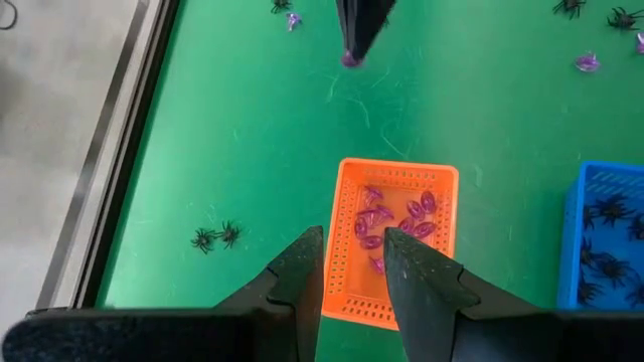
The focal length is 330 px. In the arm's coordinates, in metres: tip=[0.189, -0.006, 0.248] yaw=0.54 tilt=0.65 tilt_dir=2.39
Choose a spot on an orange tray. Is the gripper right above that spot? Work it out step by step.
Orange tray: at (356, 302)
Where the gripper would land: (383, 263)
Error right in the image ≈ -0.028 m
Error up in the image ≈ -0.039 m
Image right, in the arm's axes = (cos(yaw), sin(yaw)) = (cos(0.54), sin(0.54)) = (0.858, 0.514)
Image up, in the arm's axes = (-sin(yaw), cos(yaw)) = (-0.514, 0.858)
Move = error right * image right + error up * image up = -0.028 * (0.858, 0.514) + (-0.039) * (-0.514, 0.858) = (-0.004, -0.048) m
Goal = tip + move = (0.189, -0.006) + (-0.004, -0.048) = (0.185, -0.054) m
Distance to move = sqrt((-0.004)^2 + (-0.048)^2) = 0.048 m
Lined up (within 0.02 m)? 0.048 >= 0.02, so no
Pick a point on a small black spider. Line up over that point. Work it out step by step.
Small black spider: at (206, 235)
Where the gripper would land: (383, 263)
Error right in the image ≈ -0.216 m
Error up in the image ≈ 0.035 m
Image right, in the arm's axes = (cos(yaw), sin(yaw)) = (cos(0.54), sin(0.54)) = (0.858, 0.514)
Image up, in the arm's axes = (-sin(yaw), cos(yaw)) = (-0.514, 0.858)
Move = error right * image right + error up * image up = -0.216 * (0.858, 0.514) + 0.035 * (-0.514, 0.858) = (-0.203, -0.081) m
Goal = tip + move = (0.189, -0.006) + (-0.203, -0.081) = (-0.014, -0.087) m
Distance to move = sqrt((-0.203)^2 + (-0.081)^2) = 0.219 m
Already lined up (within 0.02 m)? 0.219 >= 0.02, so no
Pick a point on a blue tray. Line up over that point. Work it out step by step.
Blue tray: at (602, 244)
Where the gripper would land: (383, 263)
Error right in the image ≈ 0.205 m
Error up in the image ≈ 0.016 m
Image right, in the arm's axes = (cos(yaw), sin(yaw)) = (cos(0.54), sin(0.54)) = (0.858, 0.514)
Image up, in the arm's axes = (-sin(yaw), cos(yaw)) = (-0.514, 0.858)
Move = error right * image right + error up * image up = 0.205 * (0.858, 0.514) + 0.016 * (-0.514, 0.858) = (0.168, 0.119) m
Goal = tip + move = (0.189, -0.006) + (0.168, 0.119) = (0.357, 0.113) m
Distance to move = sqrt(0.168^2 + 0.119^2) = 0.206 m
Already lined up (within 0.02 m)? 0.206 >= 0.02, so no
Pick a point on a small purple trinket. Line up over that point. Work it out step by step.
Small purple trinket: at (587, 63)
Where the gripper would land: (383, 263)
Error right in the image ≈ 0.227 m
Error up in the image ≈ 0.208 m
Image right, in the arm's axes = (cos(yaw), sin(yaw)) = (cos(0.54), sin(0.54)) = (0.858, 0.514)
Image up, in the arm's axes = (-sin(yaw), cos(yaw)) = (-0.514, 0.858)
Move = error right * image right + error up * image up = 0.227 * (0.858, 0.514) + 0.208 * (-0.514, 0.858) = (0.088, 0.295) m
Goal = tip + move = (0.189, -0.006) + (0.088, 0.295) = (0.277, 0.289) m
Distance to move = sqrt(0.088^2 + 0.295^2) = 0.308 m
Already lined up (within 0.02 m)? 0.308 >= 0.02, so no
